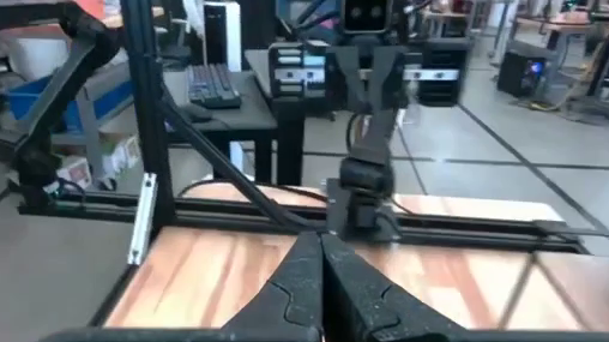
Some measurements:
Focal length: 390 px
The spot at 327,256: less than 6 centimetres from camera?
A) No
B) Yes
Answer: A
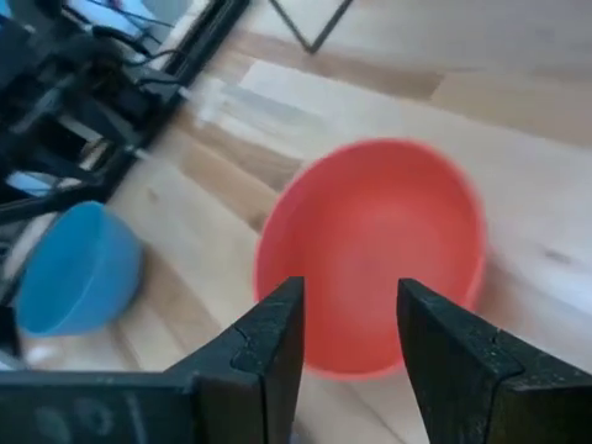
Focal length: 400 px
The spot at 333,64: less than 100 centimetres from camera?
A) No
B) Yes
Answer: B
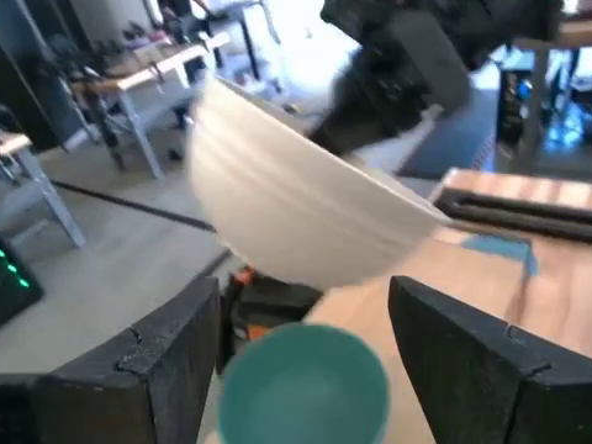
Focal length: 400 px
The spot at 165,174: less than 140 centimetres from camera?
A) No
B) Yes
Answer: A
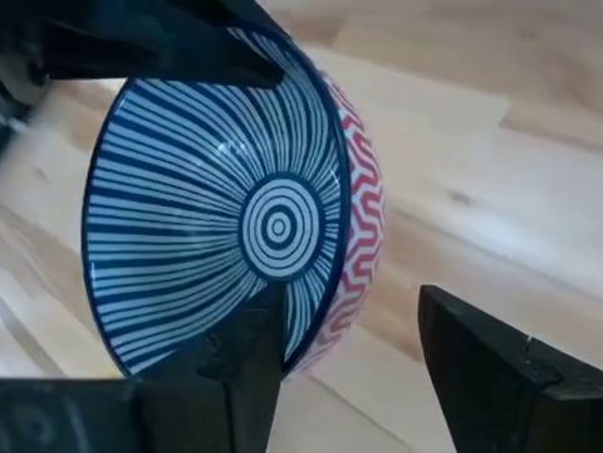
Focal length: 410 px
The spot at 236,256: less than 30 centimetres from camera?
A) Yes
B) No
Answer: A
